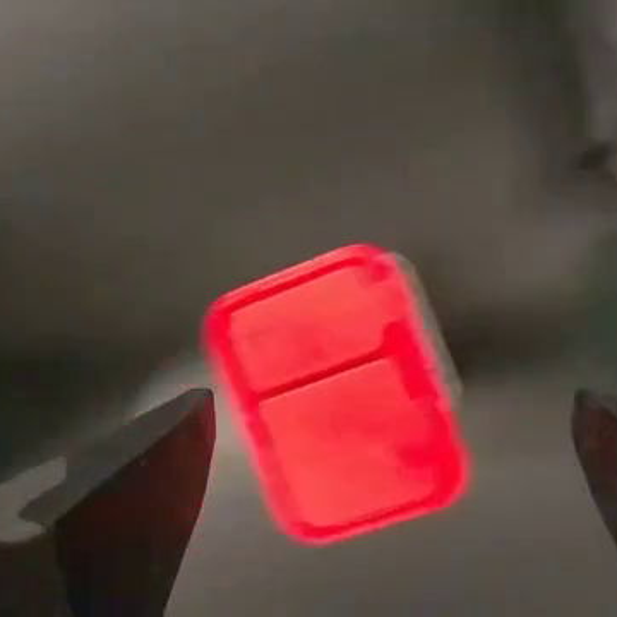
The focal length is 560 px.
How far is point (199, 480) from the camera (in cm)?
9.7
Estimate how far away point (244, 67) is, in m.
0.210
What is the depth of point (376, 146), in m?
0.204
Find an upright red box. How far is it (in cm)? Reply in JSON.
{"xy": [333, 395], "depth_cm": 13.1}
